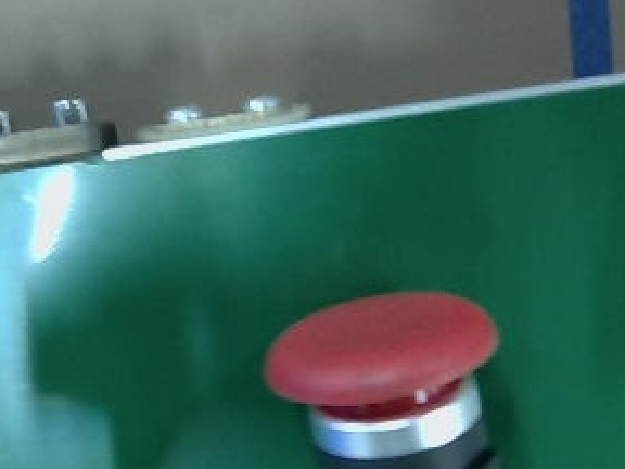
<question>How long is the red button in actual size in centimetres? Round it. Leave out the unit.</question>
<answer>4</answer>
